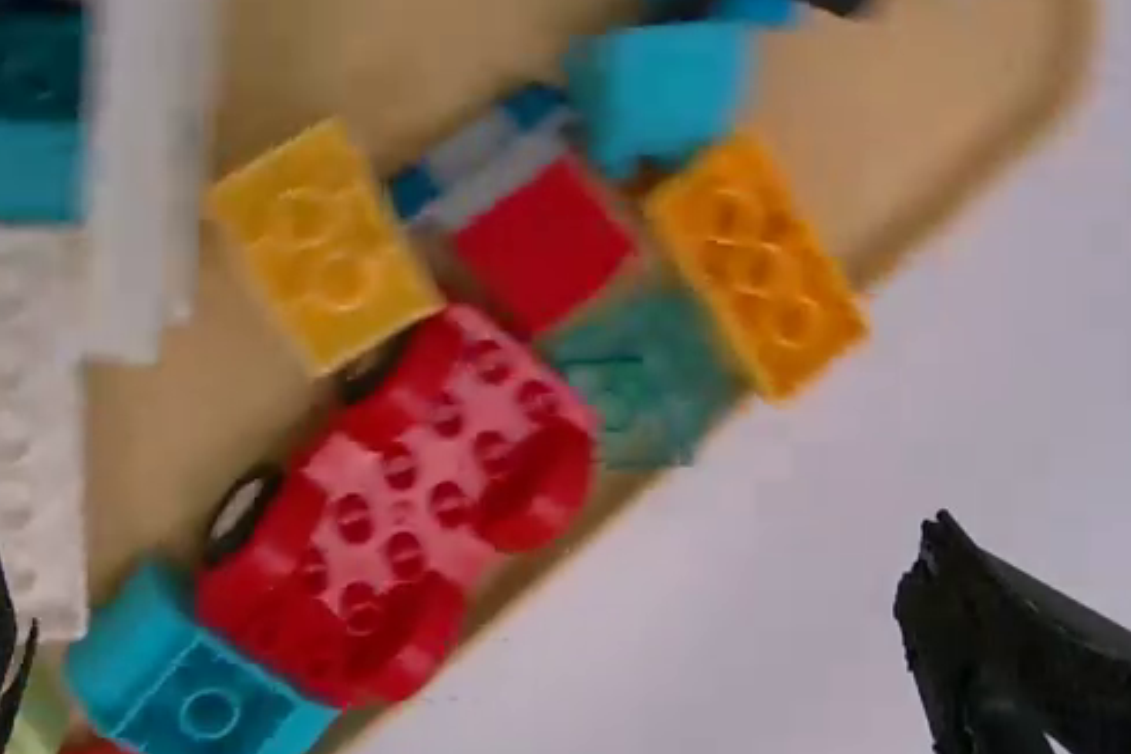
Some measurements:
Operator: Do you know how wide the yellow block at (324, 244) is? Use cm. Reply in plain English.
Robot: The true width of the yellow block at (324, 244) is 3.5 centimeters.
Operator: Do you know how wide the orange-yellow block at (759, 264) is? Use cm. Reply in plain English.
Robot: The true width of the orange-yellow block at (759, 264) is 3.3 centimeters.
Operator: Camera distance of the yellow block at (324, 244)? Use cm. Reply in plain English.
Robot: Looking through the camera, the yellow block at (324, 244) is about 19.7 centimeters away.
